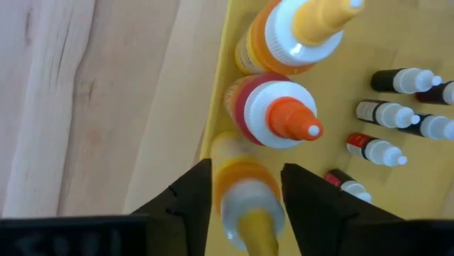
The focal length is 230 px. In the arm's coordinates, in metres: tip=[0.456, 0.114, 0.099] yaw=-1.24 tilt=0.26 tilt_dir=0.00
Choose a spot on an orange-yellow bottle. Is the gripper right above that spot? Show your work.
Orange-yellow bottle: at (237, 181)
Where the gripper would land: (250, 170)
Error right in the image ≈ -0.007 m
Error up in the image ≈ -0.004 m
Image right, in the arm's axes = (cos(yaw), sin(yaw)) = (cos(-1.24), sin(-1.24)) = (0.325, -0.946)
Image up, in the arm's axes = (-sin(yaw), cos(yaw)) = (0.946, 0.325)
Move = error right * image right + error up * image up = -0.007 * (0.325, -0.946) + (-0.004) * (0.946, 0.325) = (-0.006, 0.005) m
Goal = tip + move = (0.456, 0.114) + (-0.006, 0.005) = (0.450, 0.119) m
Distance to move = sqrt((-0.006)^2 + 0.005^2) = 0.008 m
Lined up (within 0.02 m)? 0.008 < 0.02, so yes
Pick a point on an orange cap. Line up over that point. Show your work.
Orange cap: at (278, 115)
Where the gripper would land: (250, 170)
Error right in the image ≈ 0.006 m
Error up in the image ≈ 0.027 m
Image right, in the arm's axes = (cos(yaw), sin(yaw)) = (cos(-1.24), sin(-1.24)) = (0.325, -0.946)
Image up, in the arm's axes = (-sin(yaw), cos(yaw)) = (0.946, 0.325)
Move = error right * image right + error up * image up = 0.006 * (0.325, -0.946) + 0.027 * (0.946, 0.325) = (0.027, 0.003) m
Goal = tip + move = (0.456, 0.114) + (0.027, 0.003) = (0.483, 0.117) m
Distance to move = sqrt(0.027^2 + 0.003^2) = 0.027 m
Lined up already (within 0.02 m)? 0.027 >= 0.02, so no
